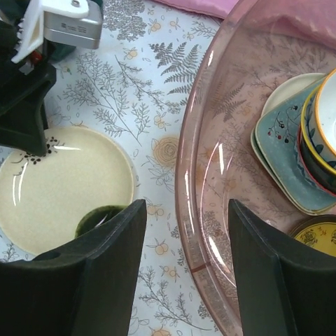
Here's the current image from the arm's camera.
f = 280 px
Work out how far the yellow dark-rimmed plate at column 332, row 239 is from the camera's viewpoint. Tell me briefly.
32.4 centimetres, roughly.
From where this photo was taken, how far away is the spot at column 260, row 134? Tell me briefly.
Looks like 31.6 centimetres.
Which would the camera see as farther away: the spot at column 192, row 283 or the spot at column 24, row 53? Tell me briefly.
The spot at column 192, row 283, by depth.
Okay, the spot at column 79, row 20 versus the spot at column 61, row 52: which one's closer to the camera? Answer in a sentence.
The spot at column 79, row 20 is closest.
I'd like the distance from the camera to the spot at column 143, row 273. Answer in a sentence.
It's 31.2 centimetres away.
